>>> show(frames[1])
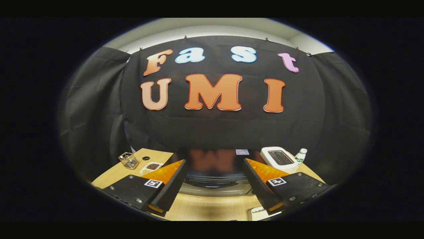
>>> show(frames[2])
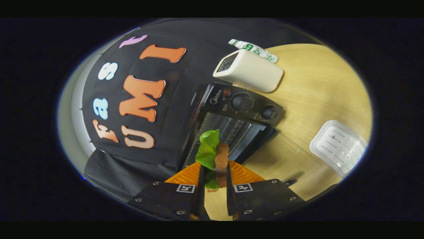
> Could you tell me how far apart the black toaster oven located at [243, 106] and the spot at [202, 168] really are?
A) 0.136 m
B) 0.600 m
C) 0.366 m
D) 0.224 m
A
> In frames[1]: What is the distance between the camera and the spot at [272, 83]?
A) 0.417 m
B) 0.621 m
B
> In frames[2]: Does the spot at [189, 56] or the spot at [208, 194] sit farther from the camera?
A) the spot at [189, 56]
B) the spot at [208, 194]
A
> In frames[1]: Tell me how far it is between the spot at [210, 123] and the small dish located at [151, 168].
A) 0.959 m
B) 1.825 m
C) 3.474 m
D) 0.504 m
D
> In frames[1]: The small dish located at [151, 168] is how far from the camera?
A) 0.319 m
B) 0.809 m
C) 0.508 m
C
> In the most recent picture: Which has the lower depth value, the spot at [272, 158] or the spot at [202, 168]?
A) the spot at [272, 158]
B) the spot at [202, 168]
B
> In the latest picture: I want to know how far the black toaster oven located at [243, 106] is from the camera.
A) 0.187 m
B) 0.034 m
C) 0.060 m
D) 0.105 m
A
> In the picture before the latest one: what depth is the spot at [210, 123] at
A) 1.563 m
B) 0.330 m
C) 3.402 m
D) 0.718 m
D
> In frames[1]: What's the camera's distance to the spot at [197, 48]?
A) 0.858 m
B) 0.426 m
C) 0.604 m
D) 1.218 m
C
